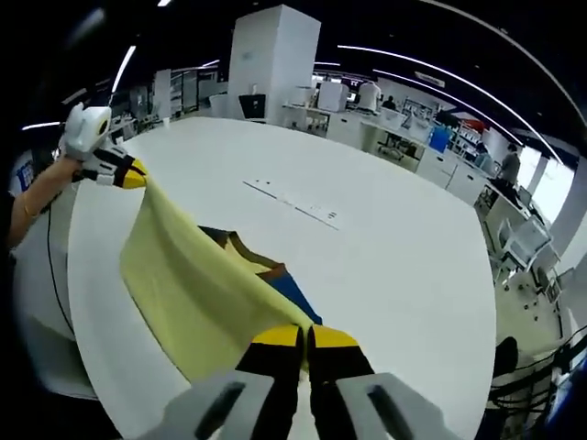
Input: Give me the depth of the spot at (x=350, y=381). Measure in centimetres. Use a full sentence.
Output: The spot at (x=350, y=381) sits 5.3 centimetres from the camera.
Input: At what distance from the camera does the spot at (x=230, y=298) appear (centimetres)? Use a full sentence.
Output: Along the camera's viewing axis, the spot at (x=230, y=298) is 14.2 centimetres out.
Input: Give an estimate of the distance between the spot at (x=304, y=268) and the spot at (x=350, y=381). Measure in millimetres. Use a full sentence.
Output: The 3D distance between the spot at (x=304, y=268) and the spot at (x=350, y=381) comes to 261 millimetres.
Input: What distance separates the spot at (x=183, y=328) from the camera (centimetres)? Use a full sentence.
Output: The z-distance from the camera to the spot at (x=183, y=328) is 17.2 centimetres.
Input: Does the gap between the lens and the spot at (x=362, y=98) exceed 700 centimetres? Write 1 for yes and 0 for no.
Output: 0
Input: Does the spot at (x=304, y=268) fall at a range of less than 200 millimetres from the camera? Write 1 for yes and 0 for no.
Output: 0
